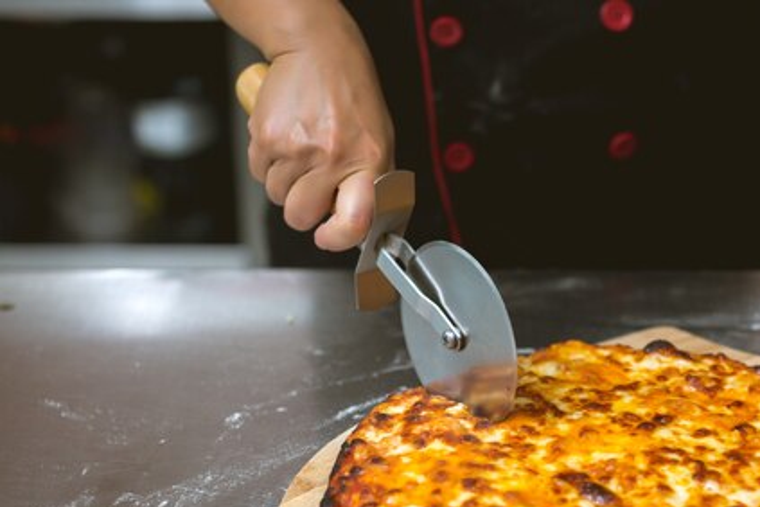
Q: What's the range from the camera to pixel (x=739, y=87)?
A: Approx. 1.349 metres
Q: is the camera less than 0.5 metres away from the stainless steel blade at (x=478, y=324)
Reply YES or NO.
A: NO
